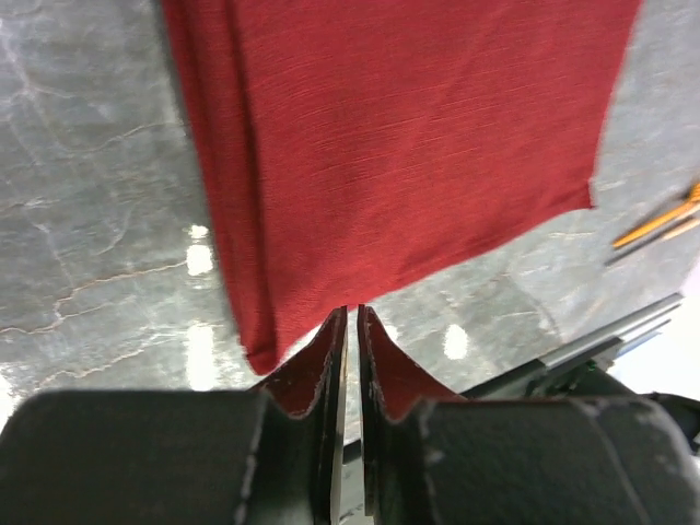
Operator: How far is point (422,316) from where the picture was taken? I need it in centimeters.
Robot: 26.8
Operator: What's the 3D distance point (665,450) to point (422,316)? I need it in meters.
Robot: 0.237
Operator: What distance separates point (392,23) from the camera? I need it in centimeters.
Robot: 15.4
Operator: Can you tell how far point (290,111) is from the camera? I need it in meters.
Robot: 0.152
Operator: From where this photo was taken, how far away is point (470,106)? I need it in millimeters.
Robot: 196
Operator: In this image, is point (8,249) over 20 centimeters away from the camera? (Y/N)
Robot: N
